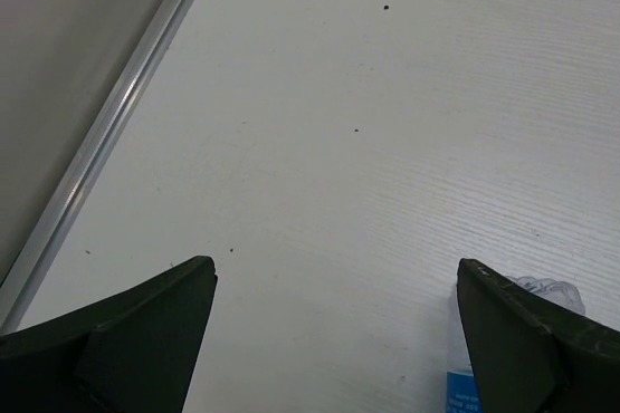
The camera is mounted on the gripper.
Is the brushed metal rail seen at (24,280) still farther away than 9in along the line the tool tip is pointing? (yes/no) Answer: no
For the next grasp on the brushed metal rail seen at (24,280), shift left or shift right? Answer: left
